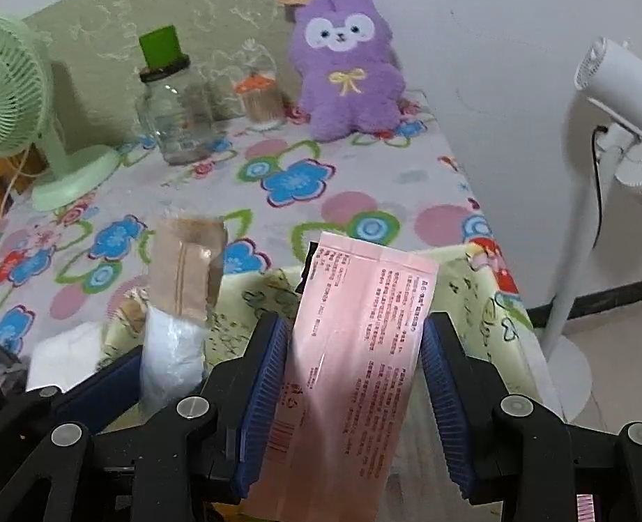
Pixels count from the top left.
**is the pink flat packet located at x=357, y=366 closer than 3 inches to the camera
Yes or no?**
No

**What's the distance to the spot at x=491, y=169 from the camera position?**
Around 73.3 centimeters

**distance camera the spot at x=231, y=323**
Around 23.5 centimeters

